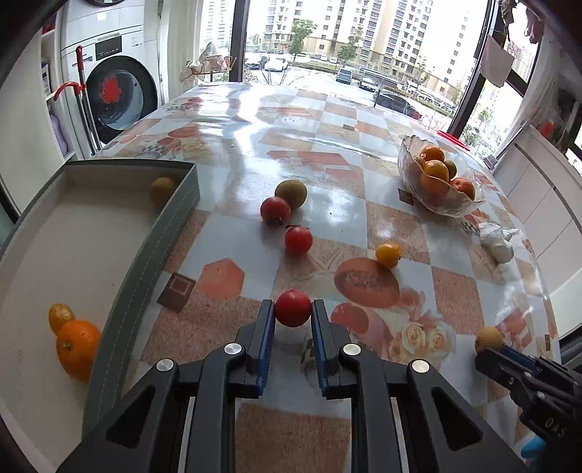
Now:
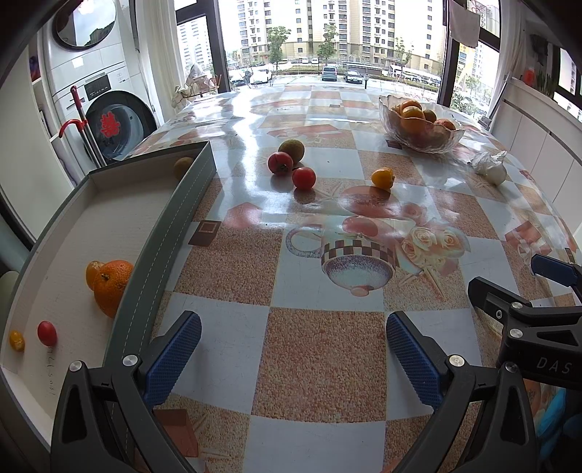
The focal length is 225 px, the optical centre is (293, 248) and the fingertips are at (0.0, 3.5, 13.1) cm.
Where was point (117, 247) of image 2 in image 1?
[84, 279]
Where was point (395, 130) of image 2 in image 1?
[411, 182]
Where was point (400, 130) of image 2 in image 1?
[417, 185]
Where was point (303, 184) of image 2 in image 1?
[296, 249]
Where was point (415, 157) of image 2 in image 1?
[425, 220]
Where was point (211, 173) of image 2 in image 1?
[192, 203]
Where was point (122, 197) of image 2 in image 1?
[94, 203]
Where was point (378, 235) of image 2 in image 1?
[367, 332]
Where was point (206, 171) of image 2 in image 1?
[188, 202]
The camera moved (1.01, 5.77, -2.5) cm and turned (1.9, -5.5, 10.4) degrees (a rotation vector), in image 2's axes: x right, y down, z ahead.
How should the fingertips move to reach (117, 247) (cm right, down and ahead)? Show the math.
Same point in image 1: (84, 279)
Lens distortion: too large to triangulate
Estimated depth ≈ 15.4 cm
Right of the camera ≈ -15.5 cm
Down from the camera ≈ -0.1 cm
Offset = (right, down, depth) − fingertips = (-15.5, -0.1, 15.4) − (0.0, 3.5, 13.1) = (-15.5, -3.6, 2.3) cm
Between the fingers? no
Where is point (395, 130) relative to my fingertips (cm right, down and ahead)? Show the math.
Same point in image 1: (411, 182)
Lens distortion: too large to triangulate
Estimated depth ≈ 23.3 cm
Right of the camera ≈ 12.9 cm
Down from the camera ≈ -15.0 cm
Offset = (right, down, depth) − fingertips = (12.9, -15.0, 23.3) − (0.0, 3.5, 13.1) = (12.9, -18.5, 10.2) cm
Between the fingers? no
